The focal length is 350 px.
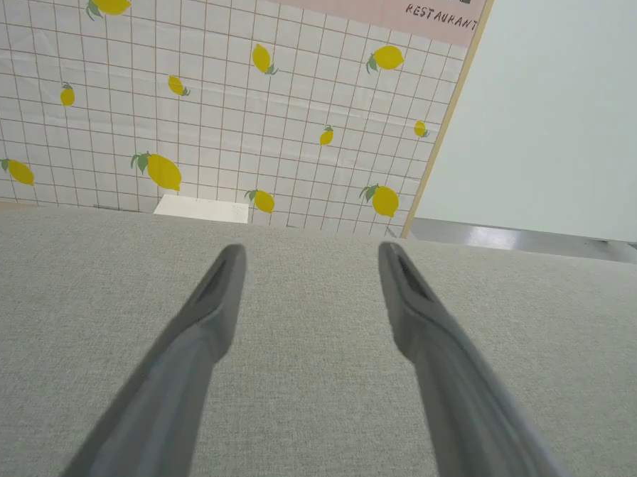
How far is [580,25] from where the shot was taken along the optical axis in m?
0.975

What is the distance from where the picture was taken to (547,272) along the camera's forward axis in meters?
0.470

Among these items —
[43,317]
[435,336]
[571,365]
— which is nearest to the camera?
[435,336]

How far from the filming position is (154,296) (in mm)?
275

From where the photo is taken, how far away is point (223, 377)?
0.225 metres

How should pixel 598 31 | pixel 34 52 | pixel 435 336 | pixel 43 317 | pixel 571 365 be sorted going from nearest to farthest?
1. pixel 435 336
2. pixel 43 317
3. pixel 571 365
4. pixel 34 52
5. pixel 598 31

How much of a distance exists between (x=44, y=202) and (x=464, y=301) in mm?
995

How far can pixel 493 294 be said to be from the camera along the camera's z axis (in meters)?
0.382

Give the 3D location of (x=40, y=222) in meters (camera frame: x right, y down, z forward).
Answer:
(-0.297, -0.017, 0.347)

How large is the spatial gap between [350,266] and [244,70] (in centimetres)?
59.0

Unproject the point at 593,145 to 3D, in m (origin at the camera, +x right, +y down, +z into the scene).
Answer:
(0.934, -0.317, 1.202)

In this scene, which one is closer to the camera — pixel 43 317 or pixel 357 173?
pixel 43 317

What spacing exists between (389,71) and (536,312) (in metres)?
0.644

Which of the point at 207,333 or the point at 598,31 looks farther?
the point at 598,31

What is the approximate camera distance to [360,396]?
0.772 ft

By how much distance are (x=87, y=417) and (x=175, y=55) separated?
2.451 feet

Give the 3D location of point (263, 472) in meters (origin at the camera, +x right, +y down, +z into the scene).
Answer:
(-0.030, 0.125, 0.184)

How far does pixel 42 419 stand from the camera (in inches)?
7.06

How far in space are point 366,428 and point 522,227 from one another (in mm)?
1361

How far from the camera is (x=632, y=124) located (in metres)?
1.181

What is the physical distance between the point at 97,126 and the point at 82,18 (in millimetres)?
222

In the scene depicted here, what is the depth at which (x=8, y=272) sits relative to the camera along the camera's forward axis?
0.270 m

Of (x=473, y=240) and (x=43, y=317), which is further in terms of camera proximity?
(x=473, y=240)
